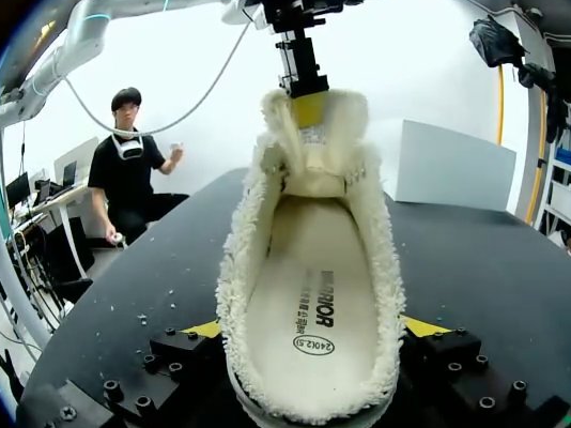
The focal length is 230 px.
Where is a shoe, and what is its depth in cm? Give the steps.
Location: (324, 345)
Edges: (221, 267), (398, 267)
Size in the image = 398 − 221 = 177 px
Physical size ≈ 7.3 cm
Depth = focal length × physical size ÷ size in the image = 230 × 7.3 ÷ 177 = 9.5 cm
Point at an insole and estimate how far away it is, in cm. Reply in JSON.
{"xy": [312, 325], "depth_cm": 9.9}
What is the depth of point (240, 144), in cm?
129.7
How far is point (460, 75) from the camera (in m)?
1.061
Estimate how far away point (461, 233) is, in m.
0.258
